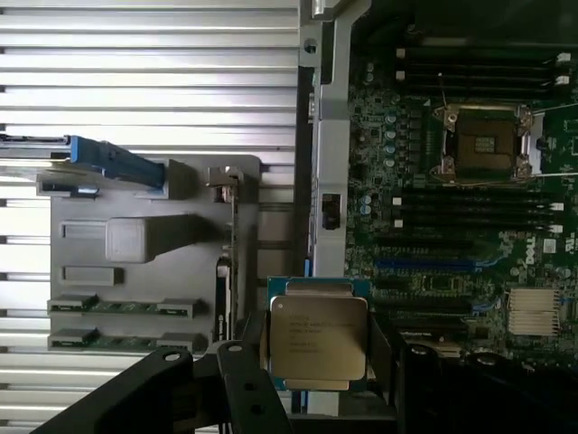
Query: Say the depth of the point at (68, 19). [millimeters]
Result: ~368 millimeters
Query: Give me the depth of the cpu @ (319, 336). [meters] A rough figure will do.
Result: ~0.13 meters
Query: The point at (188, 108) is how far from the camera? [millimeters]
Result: ~367 millimeters
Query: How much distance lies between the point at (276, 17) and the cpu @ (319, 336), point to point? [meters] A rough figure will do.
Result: ~0.34 meters
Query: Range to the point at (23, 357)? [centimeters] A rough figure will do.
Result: ~38 centimeters
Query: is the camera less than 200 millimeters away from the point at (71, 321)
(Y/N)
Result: N
